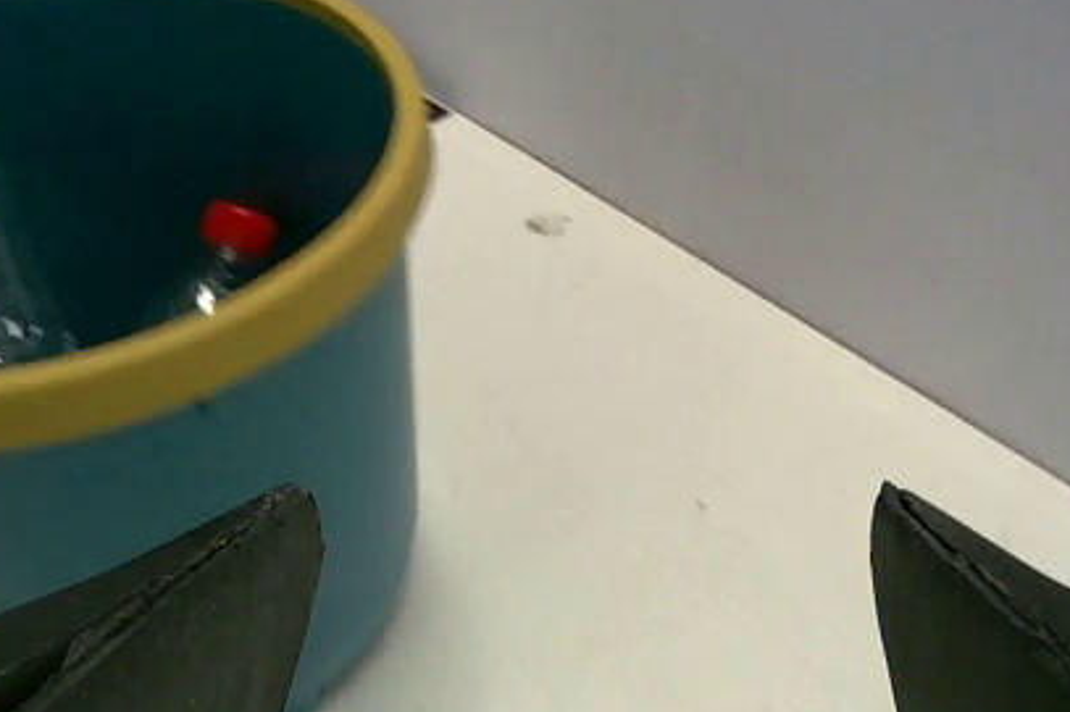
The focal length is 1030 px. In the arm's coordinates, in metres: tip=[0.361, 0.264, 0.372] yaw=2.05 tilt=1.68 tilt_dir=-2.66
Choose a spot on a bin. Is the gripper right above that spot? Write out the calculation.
Bin: at (143, 88)
Where the gripper would land: below the picture
Gap right in the picture ≈ -0.201 m
Gap up in the picture ≈ 0.316 m
Picture right, in the arm's axes = (cos(yaw), sin(yaw)) = (cos(2.05), sin(2.05)) = (-0.461, 0.887)
Picture up, in the arm's axes = (-sin(yaw), cos(yaw)) = (-0.887, -0.461)
Move = gap right * picture right + gap up * picture up = -0.201 * (-0.461, 0.887) + 0.316 * (-0.887, -0.461) = (-0.188, -0.324) m
New position = tip + move = (0.361, 0.264) + (-0.188, -0.324) = (0.173, -0.060) m
Distance to move = sqrt((-0.188)^2 + (-0.324)^2) = 0.375 m
Lined up (within 0.02 m)? 0.375 >= 0.02, so no
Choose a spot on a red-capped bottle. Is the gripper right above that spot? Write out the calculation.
Red-capped bottle: at (243, 237)
Where the gripper would land: below the picture
Gap right in the picture ≈ -0.164 m
Gap up in the picture ≈ 0.295 m
Picture right, in the arm's axes = (cos(yaw), sin(yaw)) = (cos(2.05), sin(2.05)) = (-0.461, 0.887)
Picture up, in the arm's axes = (-sin(yaw), cos(yaw)) = (-0.887, -0.461)
Move = gap right * picture right + gap up * picture up = -0.164 * (-0.461, 0.887) + 0.295 * (-0.887, -0.461) = (-0.186, -0.281) m
New position = tip + move = (0.361, 0.264) + (-0.186, -0.281) = (0.175, -0.017) m
Distance to move = sqrt((-0.186)^2 + (-0.281)^2) = 0.337 m
Lined up (within 0.02 m)? 0.337 >= 0.02, so no
